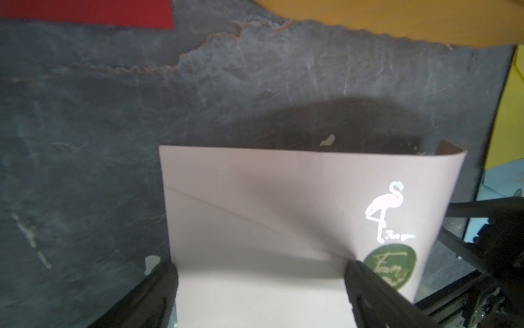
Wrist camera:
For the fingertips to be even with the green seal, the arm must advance 0.011 metres.
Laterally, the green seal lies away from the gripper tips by 0.078 metres to the right.
